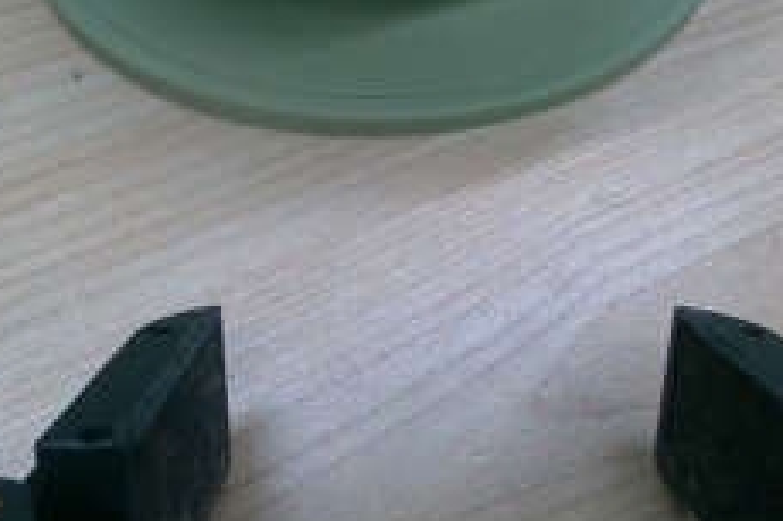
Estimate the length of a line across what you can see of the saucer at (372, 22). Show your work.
True size: about 12.5 cm
Edge pixels: (66, 23), (682, 23)
Size in the image = 682 - 66 = 616 px
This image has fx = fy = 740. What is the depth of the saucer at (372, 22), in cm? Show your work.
Distance = focal length * true size / size in the image = 740 * 12.5 / 616 = 15.0 cm
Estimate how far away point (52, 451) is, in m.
0.063
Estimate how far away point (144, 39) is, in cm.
14.7
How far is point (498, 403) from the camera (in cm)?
11.2
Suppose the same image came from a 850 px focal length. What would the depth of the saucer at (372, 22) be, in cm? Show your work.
Distance = focal length * true size / size in the image = 850 * 12.5 / 616 = 17.2 cm
